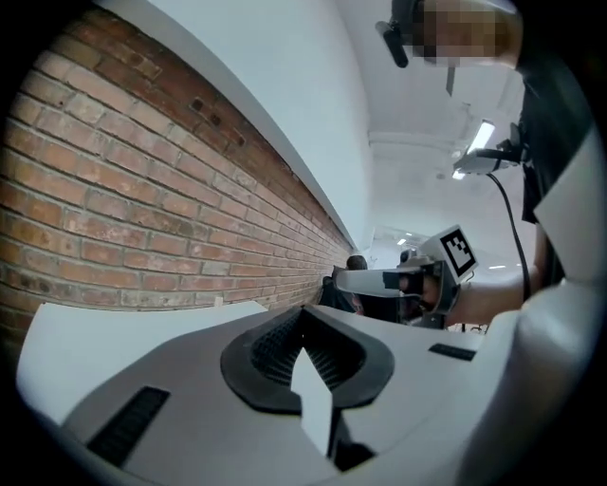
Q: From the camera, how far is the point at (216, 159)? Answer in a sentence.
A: The point at (216, 159) sits about 38.1 centimetres away.
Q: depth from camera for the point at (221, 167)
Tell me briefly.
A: Looks like 40.4 centimetres.
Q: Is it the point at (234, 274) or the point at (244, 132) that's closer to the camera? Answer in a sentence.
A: That would be the point at (244, 132).
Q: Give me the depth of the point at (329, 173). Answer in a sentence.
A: I'd estimate 78.5 centimetres.
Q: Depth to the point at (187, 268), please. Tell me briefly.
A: 38.0 centimetres, roughly.
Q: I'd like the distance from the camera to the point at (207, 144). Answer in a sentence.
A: The camera is 33.8 centimetres from the point at (207, 144).
